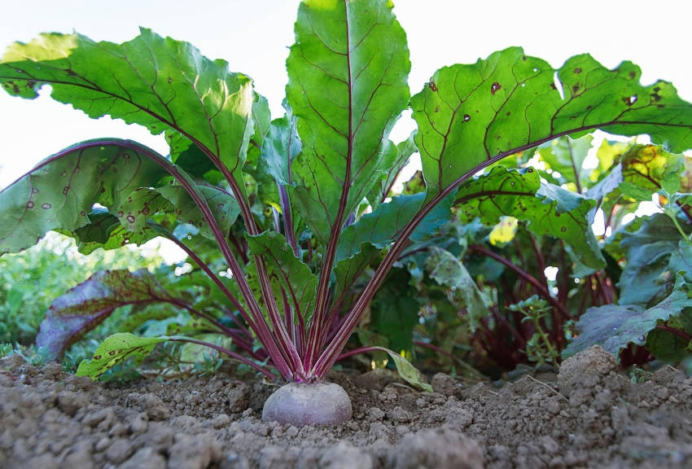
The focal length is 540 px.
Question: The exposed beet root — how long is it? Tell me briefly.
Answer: Around 0.066 meters, longest side.

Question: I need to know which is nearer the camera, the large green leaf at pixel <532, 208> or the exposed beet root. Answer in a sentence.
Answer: The exposed beet root is the nearer one.

